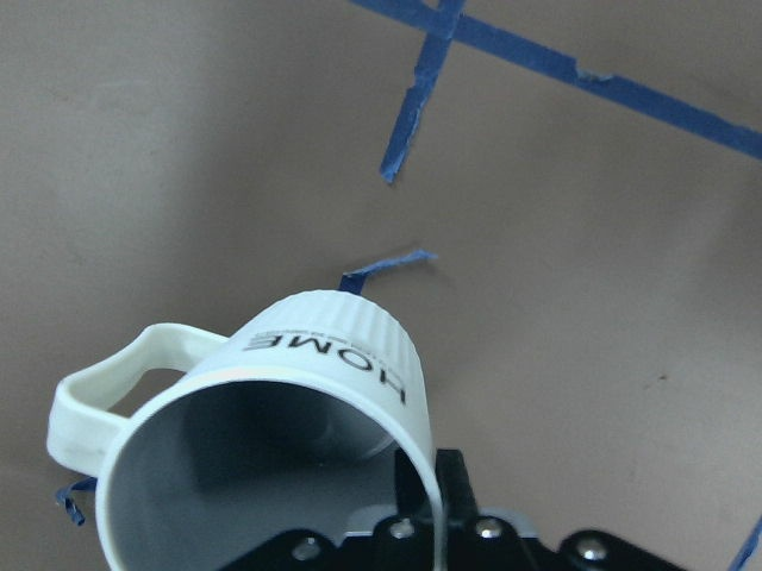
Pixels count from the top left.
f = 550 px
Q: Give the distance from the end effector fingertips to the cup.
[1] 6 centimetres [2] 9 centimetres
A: [2]
